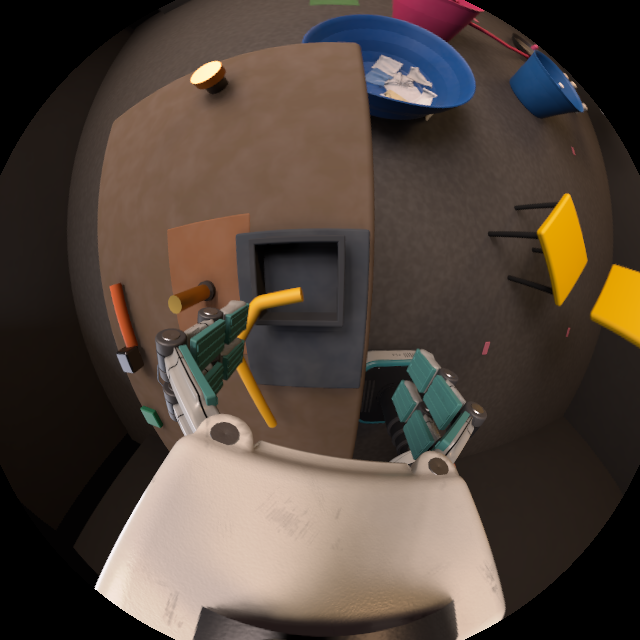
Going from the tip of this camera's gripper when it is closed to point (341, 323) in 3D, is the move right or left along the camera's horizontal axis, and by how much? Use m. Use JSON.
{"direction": "right", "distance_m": 0.020}

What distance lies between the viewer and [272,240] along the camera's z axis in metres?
0.224

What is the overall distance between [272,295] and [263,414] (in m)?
0.186

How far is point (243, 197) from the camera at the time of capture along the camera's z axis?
0.248m

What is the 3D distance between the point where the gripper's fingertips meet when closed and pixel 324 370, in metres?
0.177

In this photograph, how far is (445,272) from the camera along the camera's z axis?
1040mm

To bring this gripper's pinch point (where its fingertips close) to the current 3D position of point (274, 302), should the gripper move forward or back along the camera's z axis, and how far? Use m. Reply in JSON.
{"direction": "forward", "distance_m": 0.070}

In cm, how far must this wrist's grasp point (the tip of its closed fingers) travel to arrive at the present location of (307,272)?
15.1

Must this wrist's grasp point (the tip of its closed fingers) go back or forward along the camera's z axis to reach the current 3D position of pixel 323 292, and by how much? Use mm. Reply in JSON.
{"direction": "forward", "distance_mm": 130}

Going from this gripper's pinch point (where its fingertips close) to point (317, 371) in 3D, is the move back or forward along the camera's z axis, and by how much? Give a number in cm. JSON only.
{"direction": "forward", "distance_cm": 17.1}

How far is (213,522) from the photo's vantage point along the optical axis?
0.071 ft

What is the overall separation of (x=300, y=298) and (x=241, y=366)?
0.390 feet

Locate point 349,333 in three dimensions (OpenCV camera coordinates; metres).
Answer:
(0.041, 0.019, 0.293)

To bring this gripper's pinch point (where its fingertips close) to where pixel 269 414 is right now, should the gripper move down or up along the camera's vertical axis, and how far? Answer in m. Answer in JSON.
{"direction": "down", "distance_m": 0.118}

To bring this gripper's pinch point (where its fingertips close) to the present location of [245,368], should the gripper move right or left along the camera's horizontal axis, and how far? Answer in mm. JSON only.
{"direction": "left", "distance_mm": 101}

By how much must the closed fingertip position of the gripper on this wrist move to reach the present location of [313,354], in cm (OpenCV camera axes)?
(-1.5, 2.5, 16.1)

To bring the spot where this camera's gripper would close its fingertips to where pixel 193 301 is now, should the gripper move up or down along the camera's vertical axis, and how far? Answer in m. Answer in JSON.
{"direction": "up", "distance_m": 0.050}

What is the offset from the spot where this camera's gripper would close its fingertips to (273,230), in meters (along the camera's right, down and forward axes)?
(-0.066, -0.142, 0.107)

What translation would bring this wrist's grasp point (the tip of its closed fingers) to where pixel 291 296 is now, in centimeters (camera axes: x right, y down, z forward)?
(-3.4, -5.0, 6.7)
